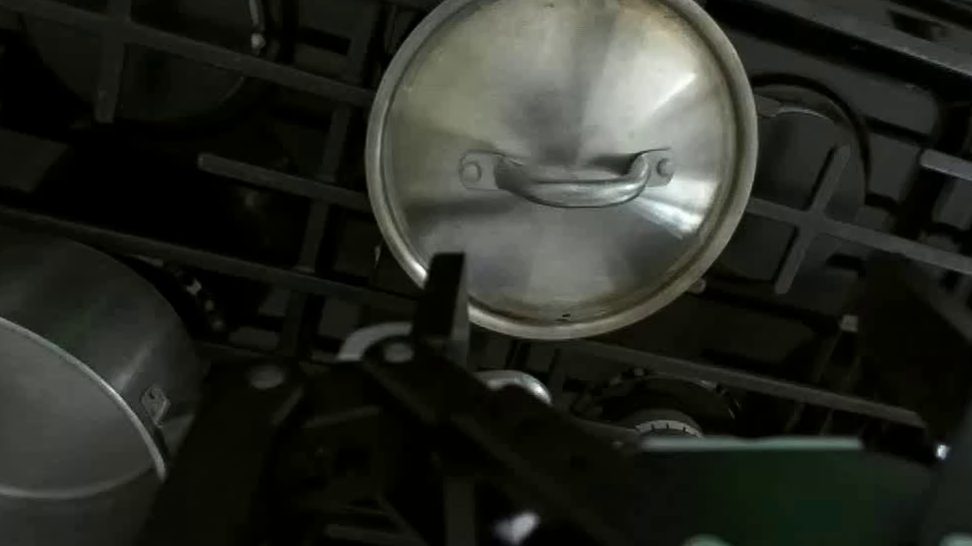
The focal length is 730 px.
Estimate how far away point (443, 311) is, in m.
0.130
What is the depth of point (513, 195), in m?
0.361
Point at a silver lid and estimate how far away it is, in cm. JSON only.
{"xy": [562, 113], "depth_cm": 35.1}
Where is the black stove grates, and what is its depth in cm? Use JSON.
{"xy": [242, 61], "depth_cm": 33.2}
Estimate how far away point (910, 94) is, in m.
0.410
